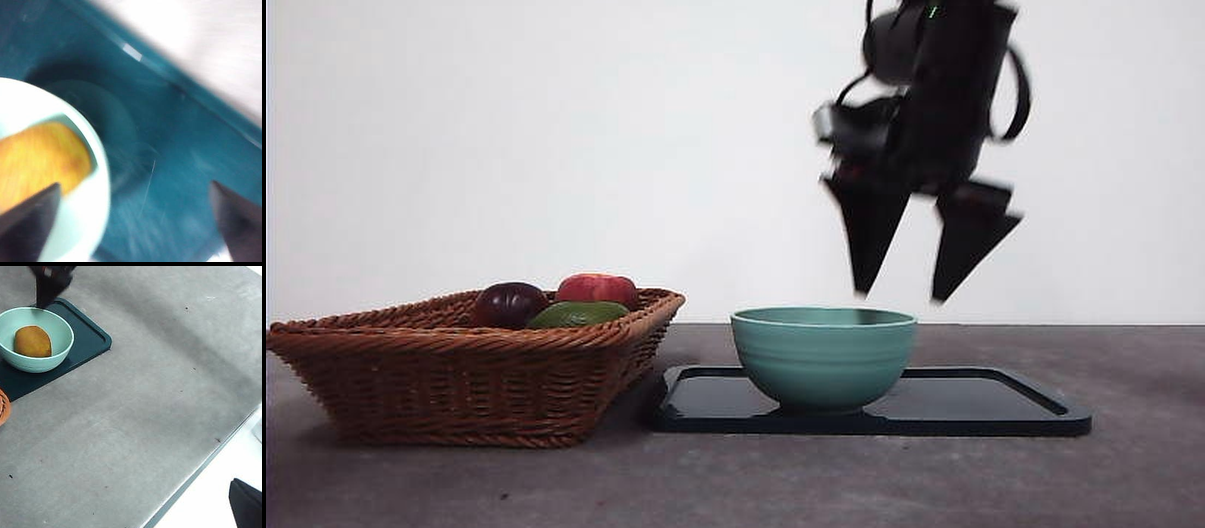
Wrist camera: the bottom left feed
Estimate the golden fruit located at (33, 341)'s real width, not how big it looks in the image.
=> ~0.055 m
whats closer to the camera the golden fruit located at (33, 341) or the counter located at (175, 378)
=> the golden fruit
